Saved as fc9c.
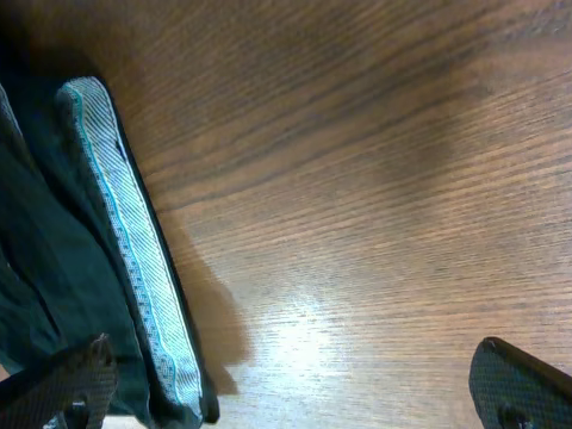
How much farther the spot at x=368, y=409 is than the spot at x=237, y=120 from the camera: 35 millimeters.
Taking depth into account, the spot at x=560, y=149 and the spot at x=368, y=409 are 149 millimeters apart.
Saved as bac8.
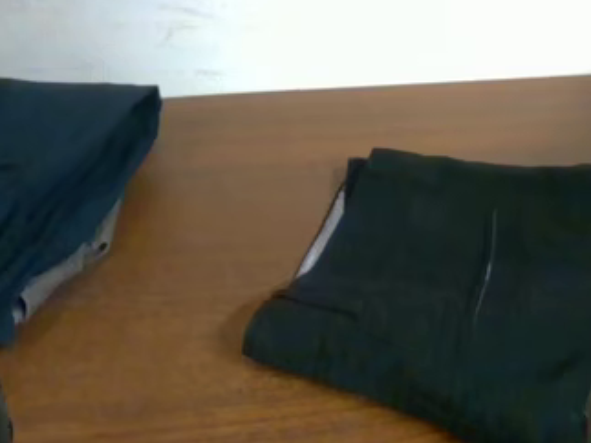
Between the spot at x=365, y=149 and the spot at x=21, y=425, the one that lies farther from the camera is the spot at x=365, y=149.
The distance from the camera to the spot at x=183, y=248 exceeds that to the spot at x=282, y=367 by 87 millimeters.
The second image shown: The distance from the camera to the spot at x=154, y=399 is 302 millimeters.
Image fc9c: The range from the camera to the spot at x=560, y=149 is 108 millimeters.
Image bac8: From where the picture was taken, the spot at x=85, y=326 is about 346 millimeters away.
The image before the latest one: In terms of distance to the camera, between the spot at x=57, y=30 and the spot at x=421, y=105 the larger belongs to the spot at x=57, y=30.
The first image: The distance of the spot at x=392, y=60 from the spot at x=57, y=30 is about 163 millimeters.
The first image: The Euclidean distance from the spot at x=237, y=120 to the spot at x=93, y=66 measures 84 millimeters.
